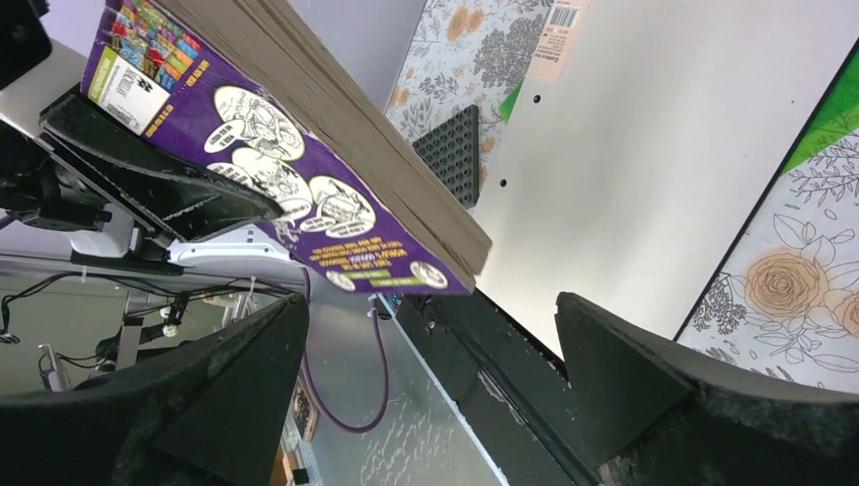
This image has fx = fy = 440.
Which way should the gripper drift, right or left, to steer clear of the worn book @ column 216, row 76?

Right.

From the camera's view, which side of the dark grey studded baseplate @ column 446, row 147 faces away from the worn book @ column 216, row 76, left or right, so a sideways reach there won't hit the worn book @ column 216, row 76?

Right.

